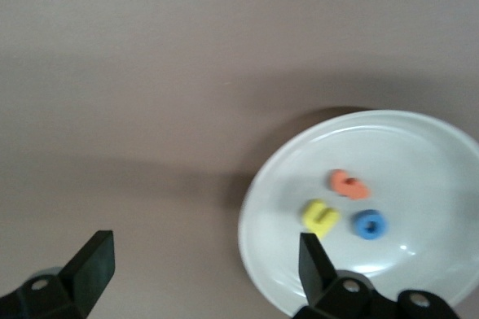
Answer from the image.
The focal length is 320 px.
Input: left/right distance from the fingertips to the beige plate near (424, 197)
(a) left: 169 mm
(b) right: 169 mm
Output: b
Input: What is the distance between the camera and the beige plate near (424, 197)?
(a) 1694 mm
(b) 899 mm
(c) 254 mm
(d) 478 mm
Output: c
